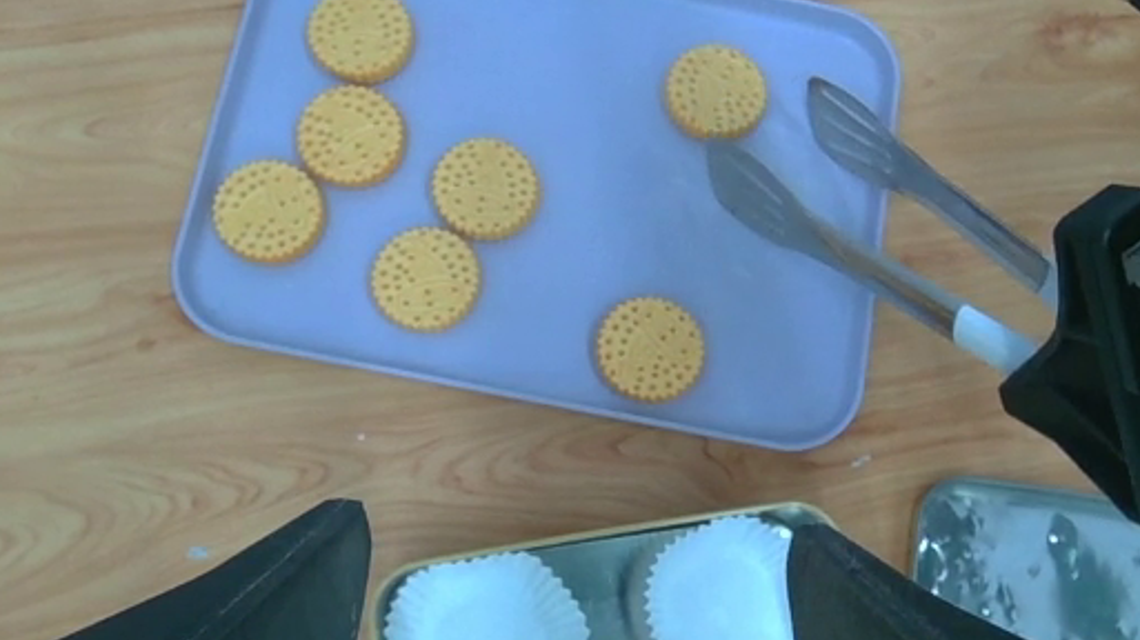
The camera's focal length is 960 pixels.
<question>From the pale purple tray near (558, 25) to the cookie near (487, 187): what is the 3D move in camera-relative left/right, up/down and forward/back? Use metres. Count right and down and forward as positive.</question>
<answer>(-0.031, 0.085, -0.028)</answer>
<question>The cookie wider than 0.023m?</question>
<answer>yep</answer>
